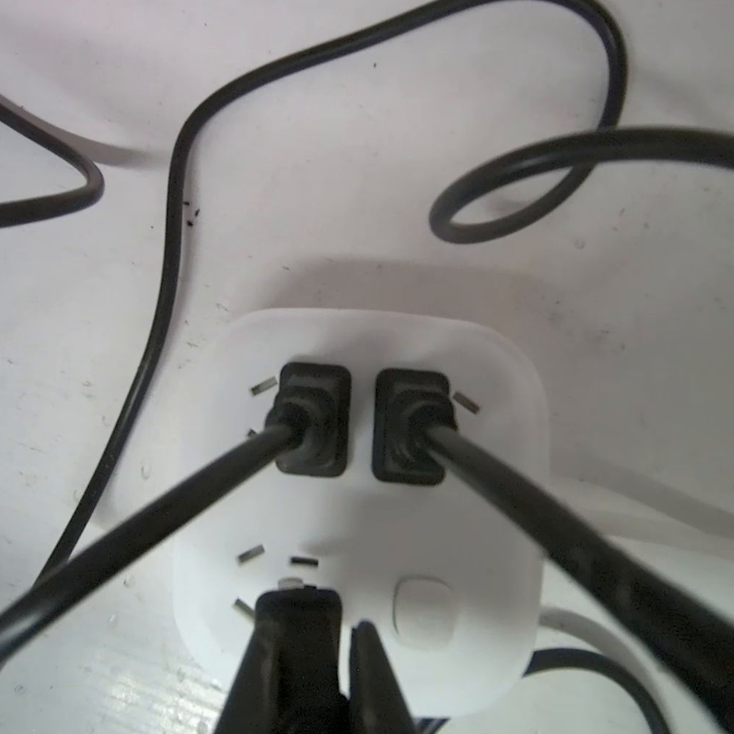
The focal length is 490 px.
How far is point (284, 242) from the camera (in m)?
0.163
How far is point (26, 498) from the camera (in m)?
0.166
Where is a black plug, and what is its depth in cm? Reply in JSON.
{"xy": [413, 394], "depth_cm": 11.0}
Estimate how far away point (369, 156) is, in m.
0.163
